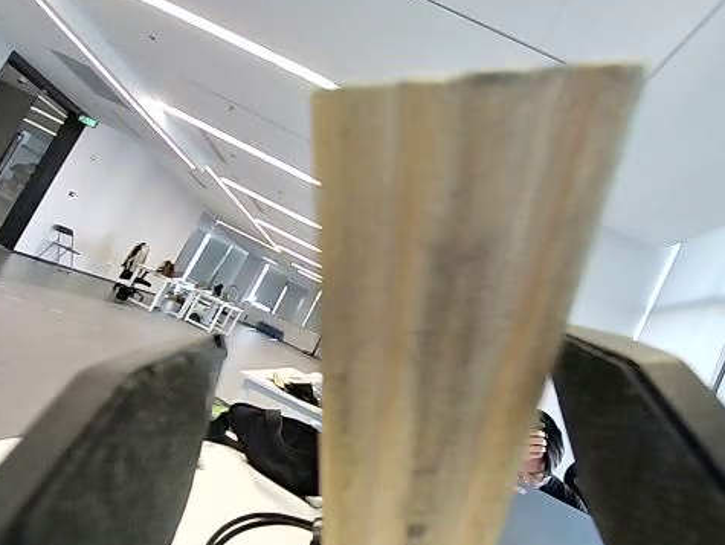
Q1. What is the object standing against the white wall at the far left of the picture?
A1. It is a dark folding chair.

Q2. Estimate the camera's range to the plank @ (x=457, y=393). [centimeters]
A2. 7.0

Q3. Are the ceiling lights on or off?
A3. The ceiling lights are on.

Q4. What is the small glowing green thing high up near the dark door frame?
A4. It looks like a lit exit sign.

